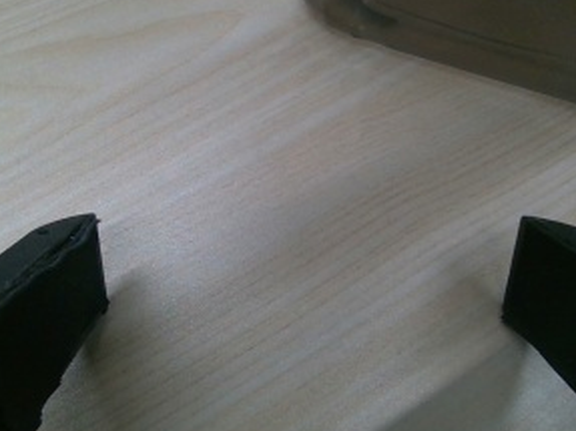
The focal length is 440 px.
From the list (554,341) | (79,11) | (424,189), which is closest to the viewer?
(554,341)

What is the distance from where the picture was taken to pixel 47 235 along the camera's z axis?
0.246 feet

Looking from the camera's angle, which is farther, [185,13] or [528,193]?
[185,13]

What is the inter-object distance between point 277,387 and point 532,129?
0.10 m

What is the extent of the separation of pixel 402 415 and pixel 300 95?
0.09 metres

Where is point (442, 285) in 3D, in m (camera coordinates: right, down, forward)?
(0.036, 0.017, 0.105)

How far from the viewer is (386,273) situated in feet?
0.35

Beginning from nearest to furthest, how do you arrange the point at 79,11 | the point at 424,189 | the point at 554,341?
the point at 554,341 < the point at 424,189 < the point at 79,11

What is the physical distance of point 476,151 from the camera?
4.80 inches

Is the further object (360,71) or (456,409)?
(360,71)

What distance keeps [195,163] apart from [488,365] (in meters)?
0.09

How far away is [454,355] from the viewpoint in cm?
9.8

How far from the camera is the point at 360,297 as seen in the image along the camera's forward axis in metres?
0.10

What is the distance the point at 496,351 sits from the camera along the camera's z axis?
99 millimetres

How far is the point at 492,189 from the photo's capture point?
117mm

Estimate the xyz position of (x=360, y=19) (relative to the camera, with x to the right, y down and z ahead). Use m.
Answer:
(0.023, -0.064, 0.142)

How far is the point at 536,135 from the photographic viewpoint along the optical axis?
12.5cm

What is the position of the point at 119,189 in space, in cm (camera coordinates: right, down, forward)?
(-4.4, -0.7, 11.2)

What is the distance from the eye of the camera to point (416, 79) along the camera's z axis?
5.20 inches

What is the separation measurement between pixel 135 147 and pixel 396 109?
75mm

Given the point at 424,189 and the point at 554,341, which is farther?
the point at 424,189

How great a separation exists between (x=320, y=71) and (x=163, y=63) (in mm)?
48

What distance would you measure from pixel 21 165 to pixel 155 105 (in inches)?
1.57
